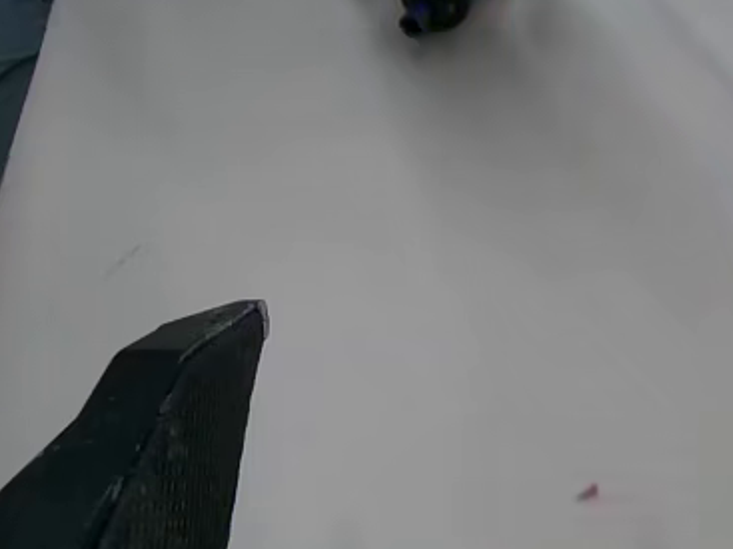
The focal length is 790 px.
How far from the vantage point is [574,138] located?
0.971 feet

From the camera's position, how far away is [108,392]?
0.073 metres

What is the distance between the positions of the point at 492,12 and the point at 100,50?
16.9cm

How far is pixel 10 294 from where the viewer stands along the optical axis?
0.812ft

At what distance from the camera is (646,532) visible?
0.620 feet

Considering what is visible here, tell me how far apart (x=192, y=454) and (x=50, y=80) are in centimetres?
27.9

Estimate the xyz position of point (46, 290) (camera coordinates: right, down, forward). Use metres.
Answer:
(-0.097, 0.005, 0.248)

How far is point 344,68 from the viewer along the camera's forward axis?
0.321 meters

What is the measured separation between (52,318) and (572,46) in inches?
9.27

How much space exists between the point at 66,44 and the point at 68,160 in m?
0.074

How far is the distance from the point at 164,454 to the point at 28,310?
0.632ft

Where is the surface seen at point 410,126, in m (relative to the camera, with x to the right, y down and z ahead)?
(0.017, -0.056, 0.298)

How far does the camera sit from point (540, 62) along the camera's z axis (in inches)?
12.93

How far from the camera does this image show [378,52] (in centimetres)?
32.9

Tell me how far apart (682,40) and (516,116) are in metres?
0.103

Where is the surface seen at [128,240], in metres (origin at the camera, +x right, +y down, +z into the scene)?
(-0.076, -0.011, 0.261)

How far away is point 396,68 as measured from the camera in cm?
32.2

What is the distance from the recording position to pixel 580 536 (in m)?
0.190
